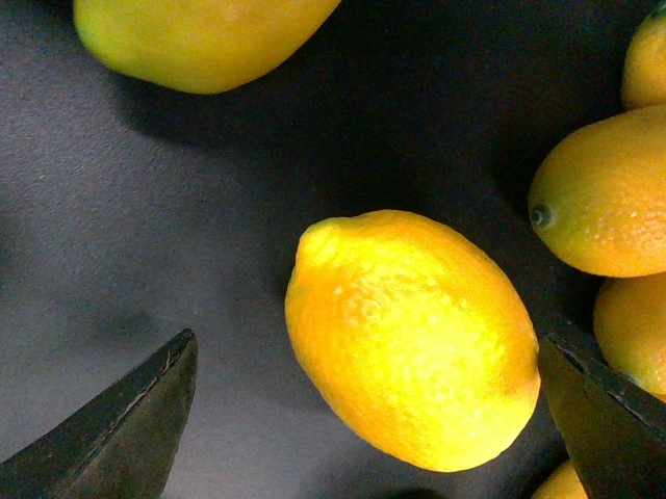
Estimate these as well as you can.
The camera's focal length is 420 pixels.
### How wide does the hand have to open to take the small oval lemon? I need it in cm. No need to be exact. Spell it out.
Eight centimetres

### For my depth test, please say which of the small oval lemon and one of the longer yellow-orange fruits is the farther object.
One of the longer yellow-orange fruits

